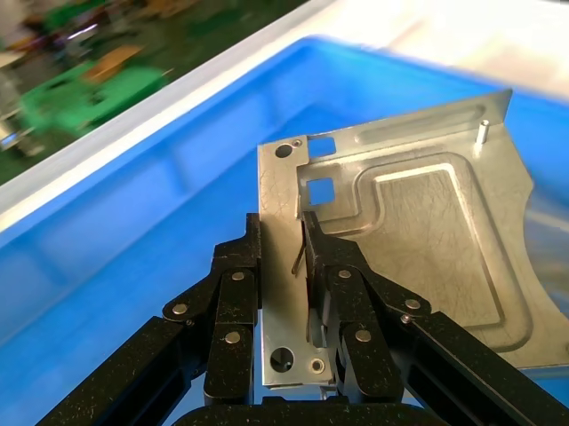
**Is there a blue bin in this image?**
Yes

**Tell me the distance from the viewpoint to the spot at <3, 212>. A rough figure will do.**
Around 32 centimeters.

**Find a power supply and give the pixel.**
There isn't a power supply in this view.

